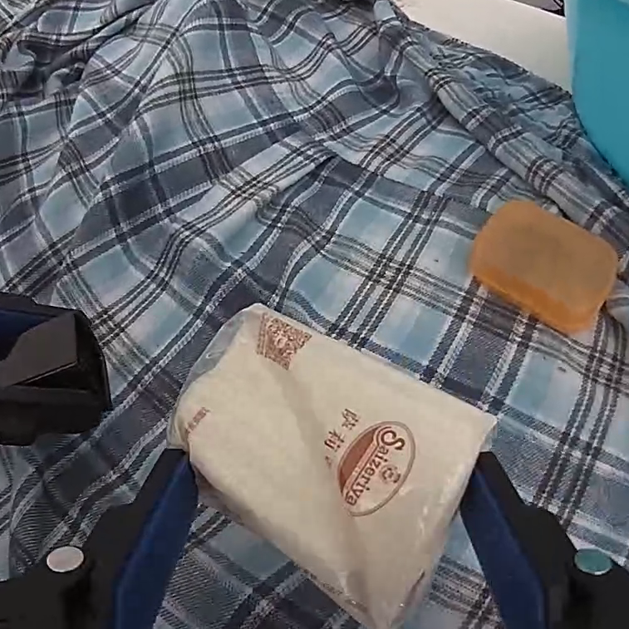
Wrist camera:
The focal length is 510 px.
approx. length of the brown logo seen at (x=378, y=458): 2 cm
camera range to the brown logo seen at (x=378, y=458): 11 cm
